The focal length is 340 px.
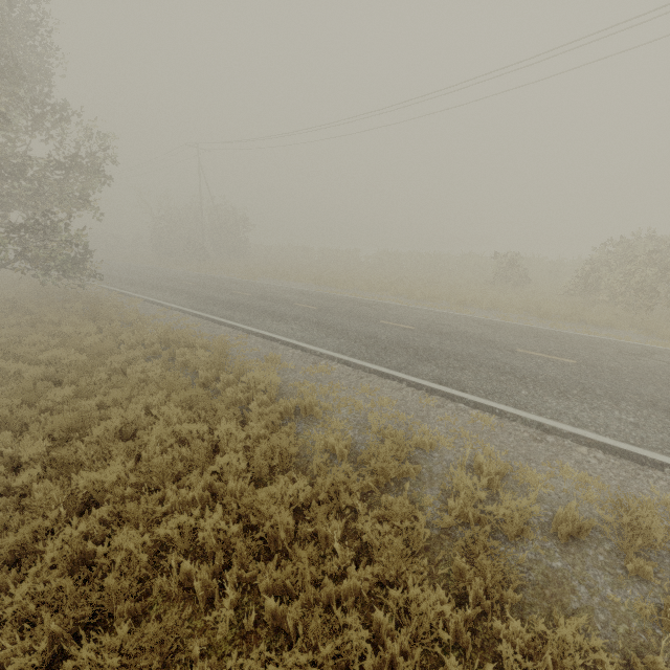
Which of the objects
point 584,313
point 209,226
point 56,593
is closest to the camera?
point 56,593

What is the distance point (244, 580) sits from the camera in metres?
4.12

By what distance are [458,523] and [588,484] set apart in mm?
2447

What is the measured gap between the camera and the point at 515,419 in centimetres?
703

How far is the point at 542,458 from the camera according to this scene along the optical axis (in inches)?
236

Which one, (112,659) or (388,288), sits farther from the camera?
(388,288)

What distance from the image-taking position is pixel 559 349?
1034 centimetres

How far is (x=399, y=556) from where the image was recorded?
13.0 feet

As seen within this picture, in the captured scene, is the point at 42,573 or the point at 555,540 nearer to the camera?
the point at 42,573

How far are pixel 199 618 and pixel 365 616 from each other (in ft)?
6.13

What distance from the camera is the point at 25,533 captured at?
4.23 metres

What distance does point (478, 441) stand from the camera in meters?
6.35

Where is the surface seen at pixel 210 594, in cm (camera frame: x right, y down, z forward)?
(-147, 306, 396)

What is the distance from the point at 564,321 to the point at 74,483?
1669 cm

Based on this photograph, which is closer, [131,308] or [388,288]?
[131,308]

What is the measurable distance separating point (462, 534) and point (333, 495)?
1.84 m

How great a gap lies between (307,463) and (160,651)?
311 cm

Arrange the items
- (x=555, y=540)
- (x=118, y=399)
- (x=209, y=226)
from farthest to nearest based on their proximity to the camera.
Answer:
(x=209, y=226) → (x=118, y=399) → (x=555, y=540)

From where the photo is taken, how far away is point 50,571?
396cm

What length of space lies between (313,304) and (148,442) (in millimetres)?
11079

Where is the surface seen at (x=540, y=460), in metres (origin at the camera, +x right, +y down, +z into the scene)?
(3.64, 2.21, 5.93)
